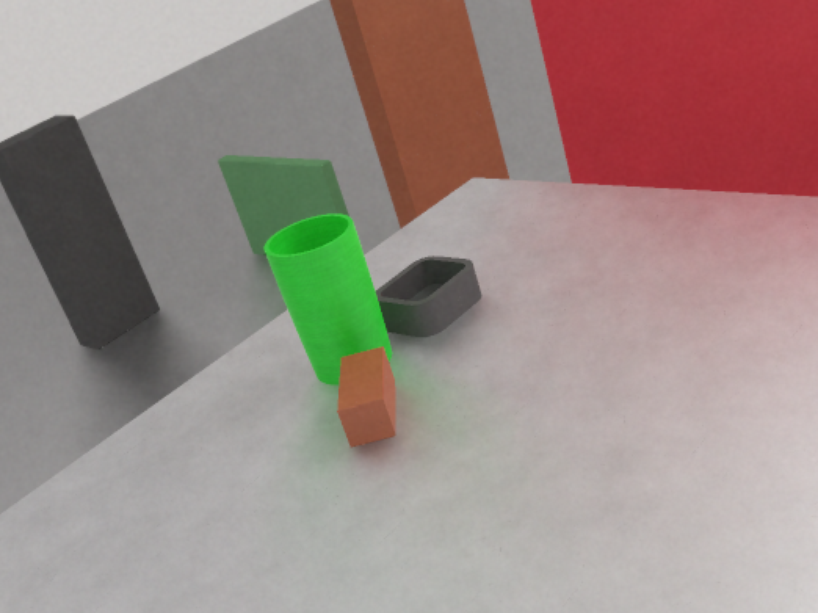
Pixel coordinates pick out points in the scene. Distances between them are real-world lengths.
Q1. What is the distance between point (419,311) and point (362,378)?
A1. 13.4 cm

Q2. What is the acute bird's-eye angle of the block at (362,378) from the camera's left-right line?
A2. 89 degrees

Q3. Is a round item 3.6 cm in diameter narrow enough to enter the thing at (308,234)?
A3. yes

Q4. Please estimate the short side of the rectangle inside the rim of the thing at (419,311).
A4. 6.2 cm

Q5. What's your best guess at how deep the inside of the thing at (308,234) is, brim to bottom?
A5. 13.8 cm

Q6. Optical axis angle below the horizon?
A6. 25 degrees

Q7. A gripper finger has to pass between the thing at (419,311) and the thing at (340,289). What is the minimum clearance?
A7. 1.7 cm

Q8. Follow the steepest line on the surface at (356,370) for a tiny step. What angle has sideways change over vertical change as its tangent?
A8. 90 degrees

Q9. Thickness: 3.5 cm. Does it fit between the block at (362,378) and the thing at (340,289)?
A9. no

